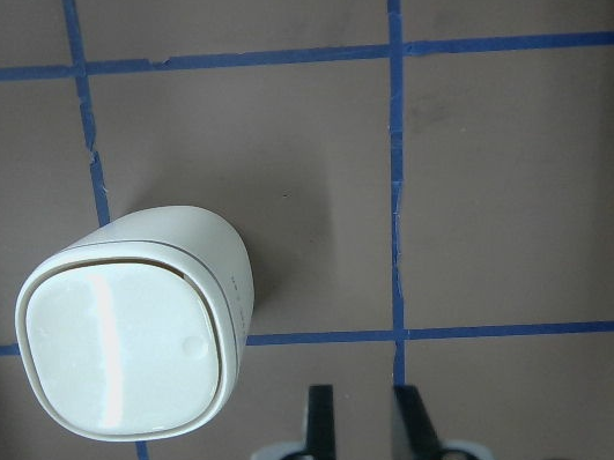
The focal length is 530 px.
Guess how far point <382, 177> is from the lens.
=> 17 inches
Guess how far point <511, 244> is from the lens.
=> 17 inches
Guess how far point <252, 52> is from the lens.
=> 16 inches
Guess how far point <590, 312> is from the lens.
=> 18 inches
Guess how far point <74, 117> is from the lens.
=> 17 inches
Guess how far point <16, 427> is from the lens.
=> 20 inches
